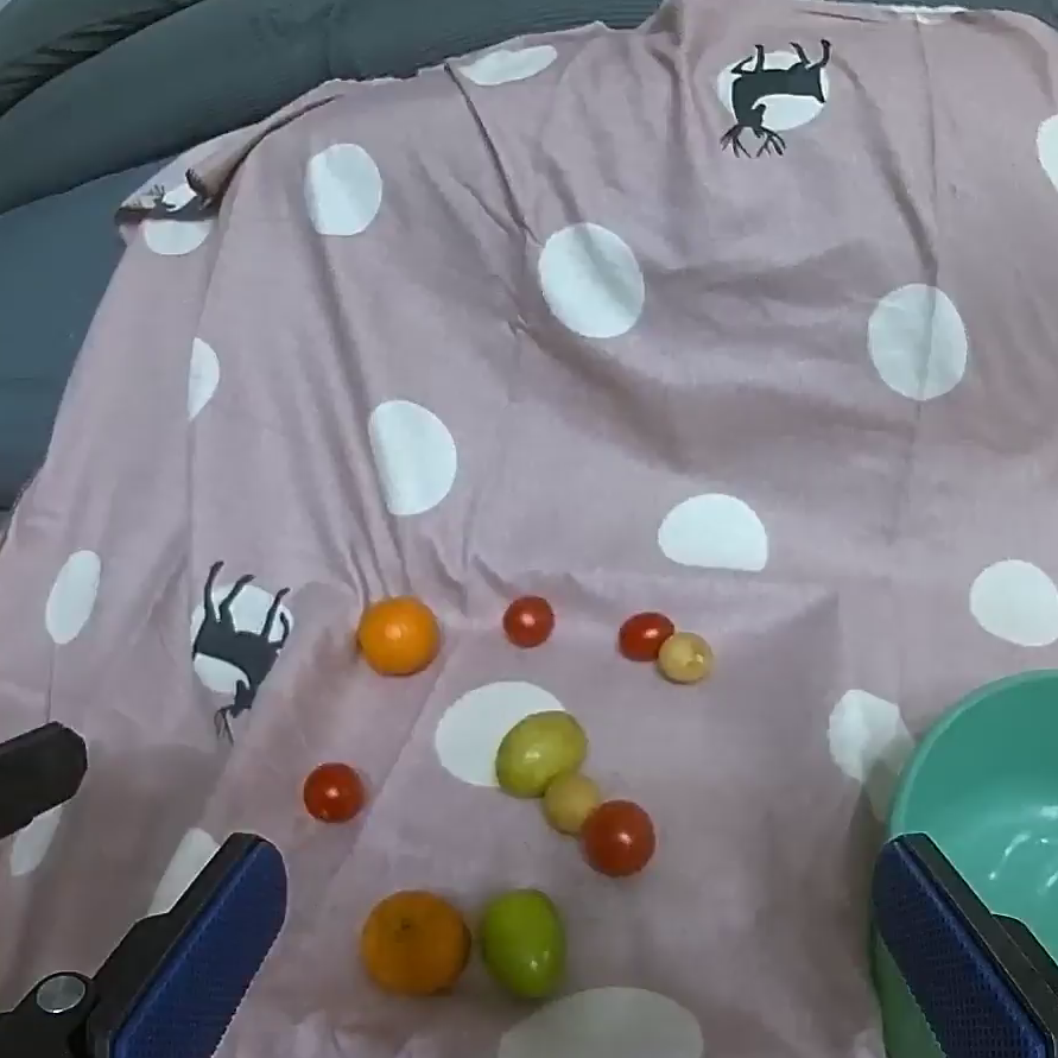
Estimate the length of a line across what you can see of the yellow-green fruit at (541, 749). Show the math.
True size ≈ 4.5 cm
Endpoints: (498, 782), (577, 723)
Apparent size = √((577 − 498)² + (782 − 723)²) = 99 px
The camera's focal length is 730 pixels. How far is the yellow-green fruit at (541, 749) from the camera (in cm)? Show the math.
Depth = focal length × true size ÷ apparent size = 730 × 4.5 ÷ 99 = 33.2 cm
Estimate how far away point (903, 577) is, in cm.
43.2
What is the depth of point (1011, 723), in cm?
26.6
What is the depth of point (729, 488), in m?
0.450
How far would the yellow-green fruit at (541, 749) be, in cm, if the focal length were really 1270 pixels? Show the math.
Depth = focal length × true size ÷ apparent size = 1270 × 4.5 ÷ 99 = 57.7 cm
